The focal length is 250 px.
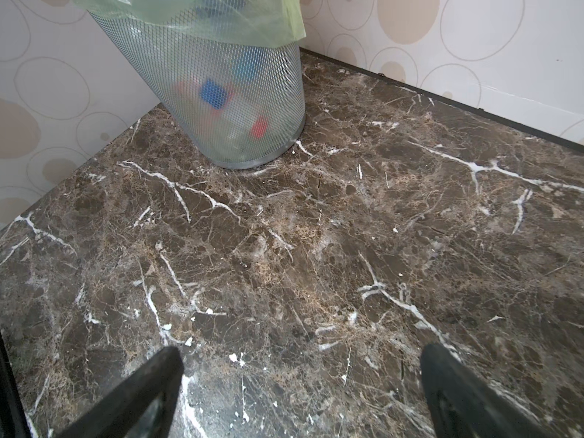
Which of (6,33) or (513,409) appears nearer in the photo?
(513,409)

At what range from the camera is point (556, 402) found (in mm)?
222

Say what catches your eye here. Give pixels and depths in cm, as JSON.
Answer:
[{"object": "green bag", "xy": [216, 20], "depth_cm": 23.1}, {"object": "marble table", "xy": [329, 227], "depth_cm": 34.8}]

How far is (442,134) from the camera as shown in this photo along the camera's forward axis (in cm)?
38.0

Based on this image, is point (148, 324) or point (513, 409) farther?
point (148, 324)

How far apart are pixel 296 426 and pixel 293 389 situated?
1.16 inches

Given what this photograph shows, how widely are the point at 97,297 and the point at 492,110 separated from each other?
2.222 ft

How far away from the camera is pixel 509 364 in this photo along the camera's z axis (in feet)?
0.792

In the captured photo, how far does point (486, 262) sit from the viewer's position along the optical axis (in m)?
0.286

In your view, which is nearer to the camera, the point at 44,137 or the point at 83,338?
the point at 83,338

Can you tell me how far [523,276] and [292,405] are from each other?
0.290 metres

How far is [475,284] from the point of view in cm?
27.9

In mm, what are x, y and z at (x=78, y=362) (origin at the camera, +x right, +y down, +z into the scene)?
(-278, 175, 335)

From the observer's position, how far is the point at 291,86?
1.142 ft

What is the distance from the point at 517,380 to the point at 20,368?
59.5 cm

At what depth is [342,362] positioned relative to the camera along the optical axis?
0.894ft

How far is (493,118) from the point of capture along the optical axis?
0.385m

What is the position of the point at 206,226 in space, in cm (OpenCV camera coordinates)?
(-13.2, 1.1, 39.1)
